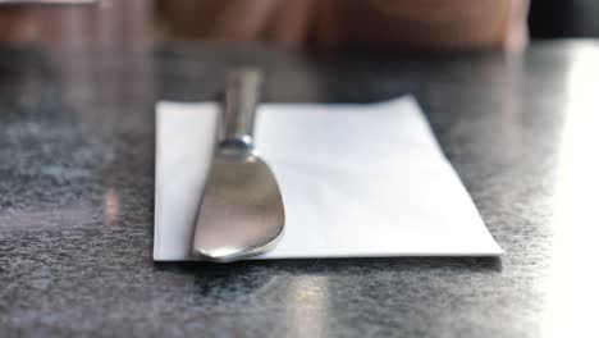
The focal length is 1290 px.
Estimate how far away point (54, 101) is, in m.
0.640
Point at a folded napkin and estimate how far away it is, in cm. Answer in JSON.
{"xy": [328, 181], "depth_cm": 53.6}
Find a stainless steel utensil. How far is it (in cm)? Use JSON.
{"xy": [239, 185], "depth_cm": 50.3}
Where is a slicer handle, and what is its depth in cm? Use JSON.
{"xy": [239, 108], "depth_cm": 60.4}
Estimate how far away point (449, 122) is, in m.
0.626
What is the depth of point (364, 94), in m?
0.673
